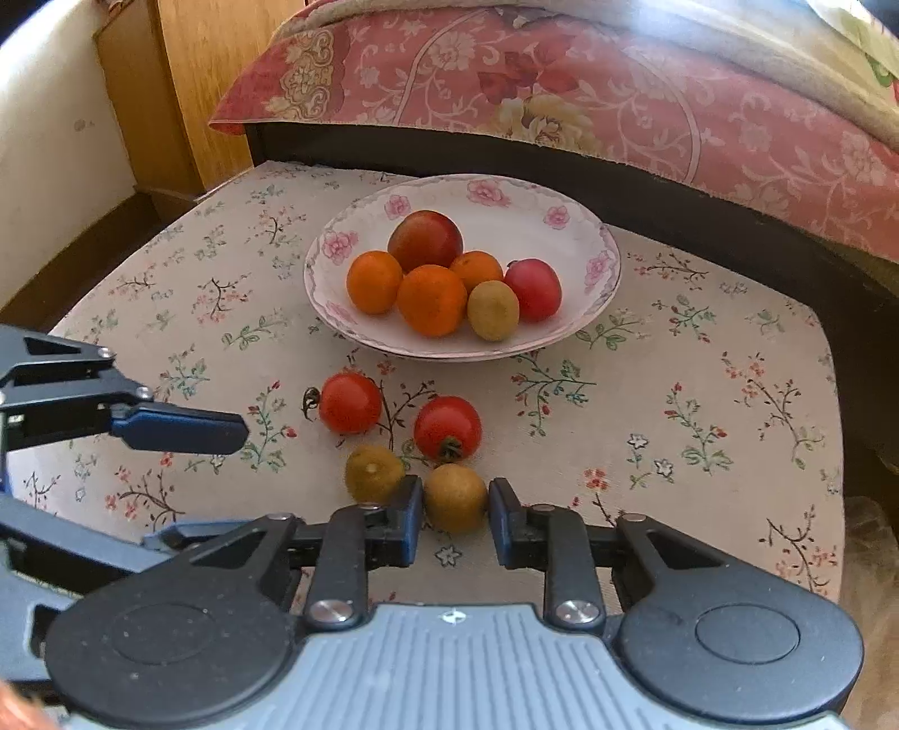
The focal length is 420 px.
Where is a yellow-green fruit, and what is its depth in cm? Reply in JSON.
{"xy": [491, 302], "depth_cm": 19.5}
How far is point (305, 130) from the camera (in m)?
0.361
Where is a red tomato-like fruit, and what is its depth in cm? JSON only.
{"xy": [532, 279], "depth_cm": 20.5}
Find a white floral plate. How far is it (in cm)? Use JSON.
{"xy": [510, 219], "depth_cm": 27.5}
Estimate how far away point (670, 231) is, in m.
0.265
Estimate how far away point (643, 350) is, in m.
0.215
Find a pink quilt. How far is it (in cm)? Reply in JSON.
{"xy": [563, 82], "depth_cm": 23.6}
